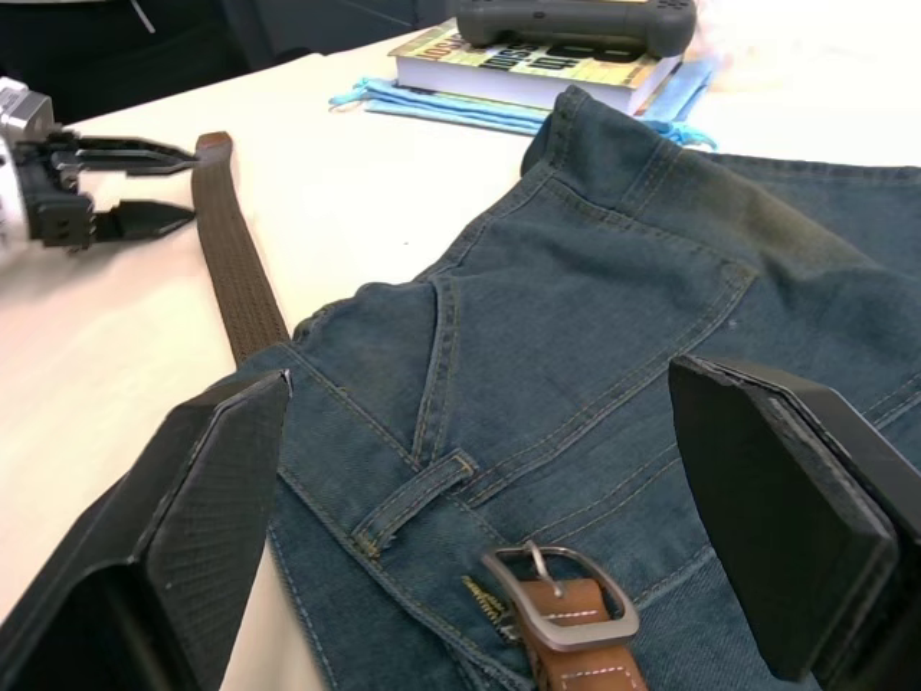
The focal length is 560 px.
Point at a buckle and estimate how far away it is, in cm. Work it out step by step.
Position in the image: (564, 598)
Opposite edges: (517, 547), (607, 644)
Apparent size = sqrt((607 - 517)^2 + (644 - 547)^2) = 132 px
Physical size: about 4.0 cm
Distance from the camera = focal length * physical size / apparent size = 560 * 4.0 / 132 = 17.0 cm
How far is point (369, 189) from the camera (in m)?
0.421
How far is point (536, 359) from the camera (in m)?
0.265
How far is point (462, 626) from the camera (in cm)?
17.4
